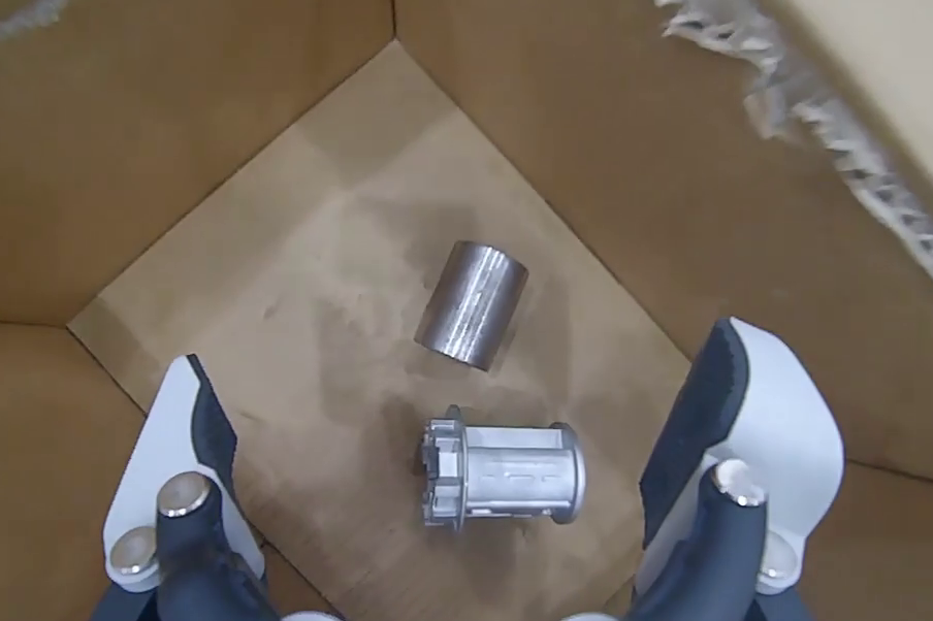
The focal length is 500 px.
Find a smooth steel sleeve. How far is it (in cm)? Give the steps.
Pixel: (473, 307)
Endpoints: (448, 359), (498, 250)
Size in pixels = √((498 − 448)² + (359 − 250)²) = 120 px
Real size ≈ 5.2 cm
Depth = focal length × real size / size in pixels = 500 × 5.2 / 120 = 21.7 cm
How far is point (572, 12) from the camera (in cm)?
14.3
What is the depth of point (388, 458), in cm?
24.1
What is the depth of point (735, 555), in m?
0.07
